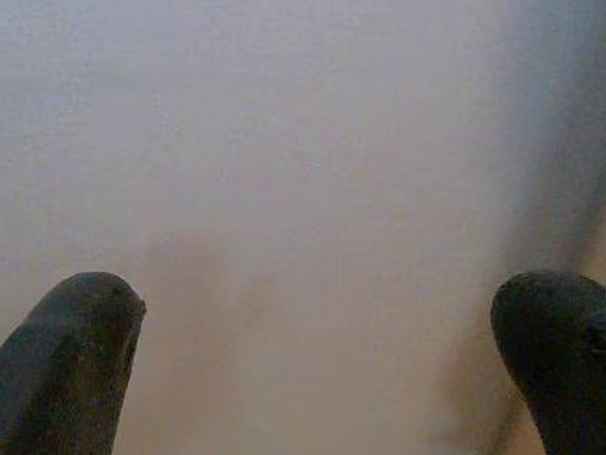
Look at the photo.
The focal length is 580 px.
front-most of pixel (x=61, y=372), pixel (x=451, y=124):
pixel (x=61, y=372)
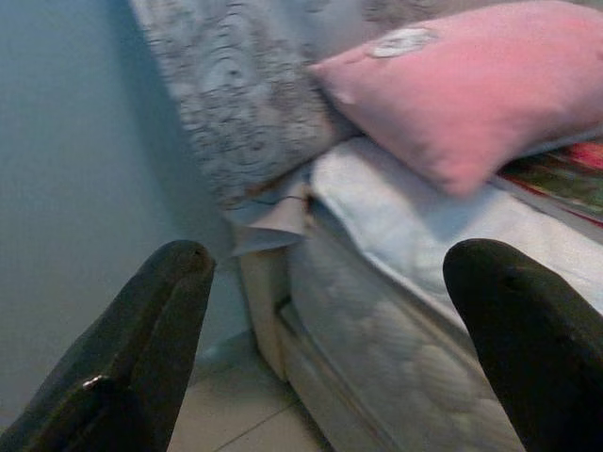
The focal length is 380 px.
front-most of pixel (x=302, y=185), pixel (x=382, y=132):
pixel (x=382, y=132)
